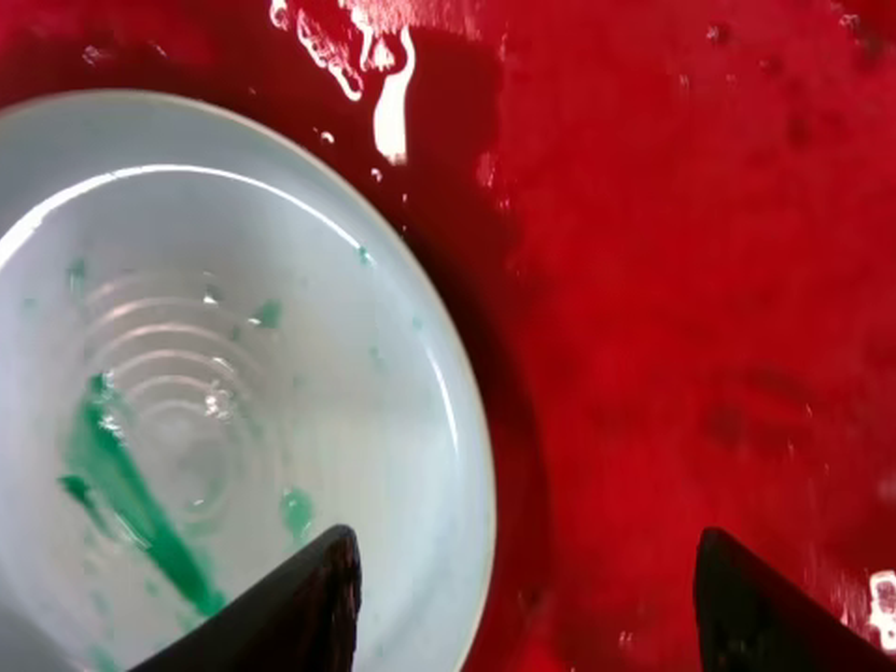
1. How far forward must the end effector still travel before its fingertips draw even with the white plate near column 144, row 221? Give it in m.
Around 0.082 meters forward.
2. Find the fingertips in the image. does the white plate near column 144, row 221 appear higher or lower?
The white plate near column 144, row 221 is higher in the image.
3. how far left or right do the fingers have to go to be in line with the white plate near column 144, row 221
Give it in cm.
Close to 10.0 centimeters left.
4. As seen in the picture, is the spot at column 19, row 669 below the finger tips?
Yes.
